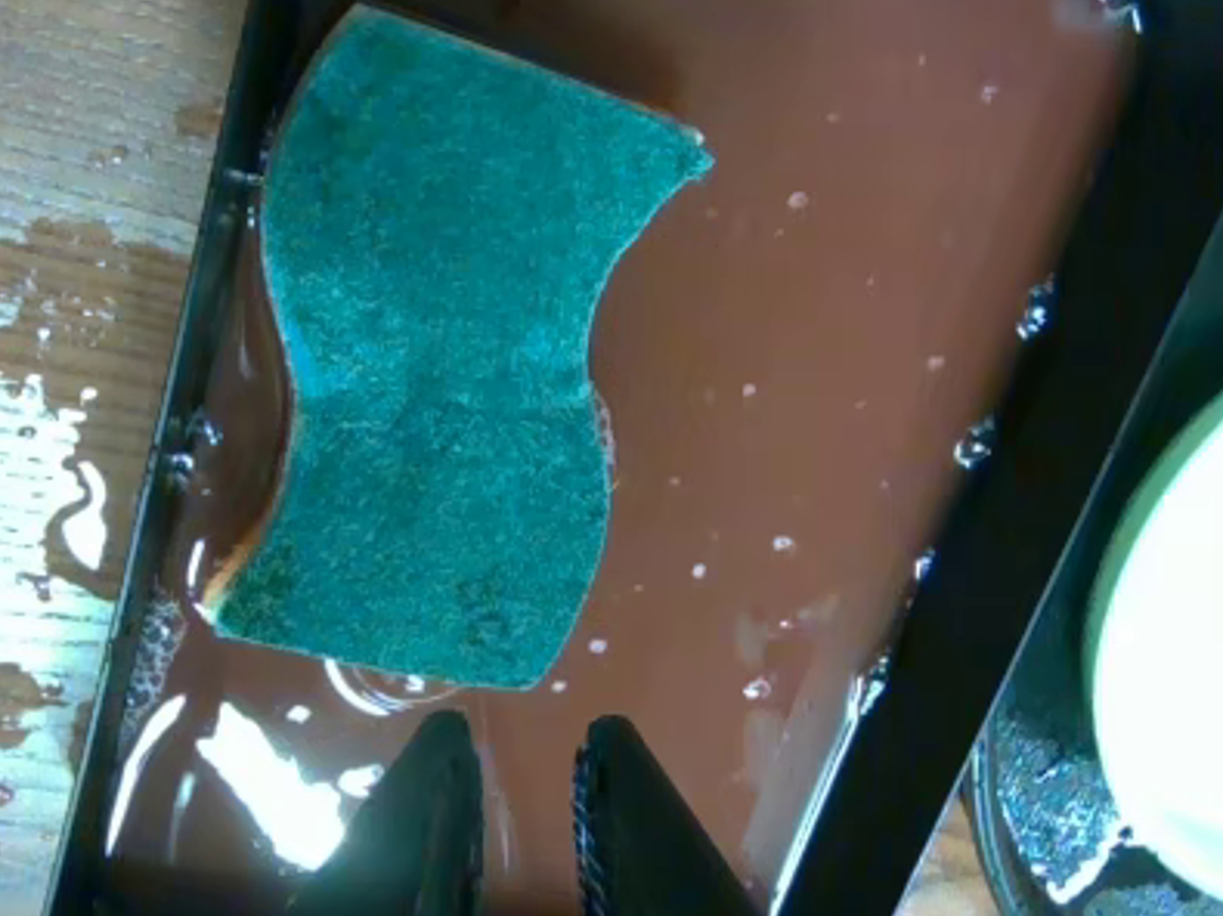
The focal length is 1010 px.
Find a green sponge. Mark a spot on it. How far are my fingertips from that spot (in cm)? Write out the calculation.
Where the fingertips would meet: at (519, 766), depth ≈ 9.5 cm
Green sponge: at (469, 177), depth ≈ 17.1 cm
Ahead = object depth - fingertip depth = 17.1 - 9.5 = 7.6 cm
Right of the fingertips ≈ -0.9 cm
Down from the fingertips ≈ -7.3 cm
Straight-line distance = sqrt(ahead^2 + right^2 + down^2) = sqrt(7.6^2 + (-0.9)^2 + (-7.3)^2) = 10.6 cm
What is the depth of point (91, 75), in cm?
17.9
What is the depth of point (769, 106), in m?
0.206
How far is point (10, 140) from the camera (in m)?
0.179
